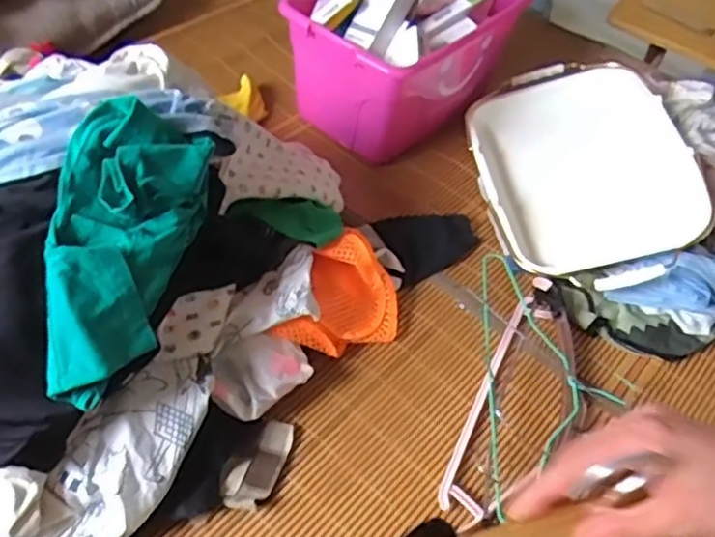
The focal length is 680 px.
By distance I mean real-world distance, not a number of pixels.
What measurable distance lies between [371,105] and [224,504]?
570 millimetres

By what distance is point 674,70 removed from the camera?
1.38 meters

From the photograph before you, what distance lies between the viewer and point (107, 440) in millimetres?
684

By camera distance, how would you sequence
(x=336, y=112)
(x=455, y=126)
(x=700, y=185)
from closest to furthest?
(x=700, y=185) < (x=336, y=112) < (x=455, y=126)

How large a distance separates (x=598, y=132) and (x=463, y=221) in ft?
0.95

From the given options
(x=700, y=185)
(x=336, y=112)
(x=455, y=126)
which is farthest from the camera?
(x=455, y=126)

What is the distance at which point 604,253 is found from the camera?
1169 mm

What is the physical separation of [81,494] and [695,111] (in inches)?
39.73

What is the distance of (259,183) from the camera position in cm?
82.2

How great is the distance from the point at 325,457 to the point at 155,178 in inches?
14.82

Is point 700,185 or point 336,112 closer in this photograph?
point 700,185

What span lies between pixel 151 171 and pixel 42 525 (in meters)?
0.37

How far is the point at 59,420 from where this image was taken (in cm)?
62.8

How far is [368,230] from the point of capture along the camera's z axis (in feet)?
3.18

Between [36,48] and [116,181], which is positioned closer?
[116,181]

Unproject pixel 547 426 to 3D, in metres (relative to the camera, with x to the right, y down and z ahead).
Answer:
(0.238, 0.198, 0.851)

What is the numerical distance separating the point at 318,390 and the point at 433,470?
0.549ft

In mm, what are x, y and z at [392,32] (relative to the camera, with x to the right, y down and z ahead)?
(50, -333, 954)

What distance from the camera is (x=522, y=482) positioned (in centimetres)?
77.8

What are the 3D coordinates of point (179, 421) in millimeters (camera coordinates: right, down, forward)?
(-188, 161, 713)

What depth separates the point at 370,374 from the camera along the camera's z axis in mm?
866

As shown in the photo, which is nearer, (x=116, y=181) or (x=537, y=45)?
(x=116, y=181)

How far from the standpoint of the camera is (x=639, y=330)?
0.94m
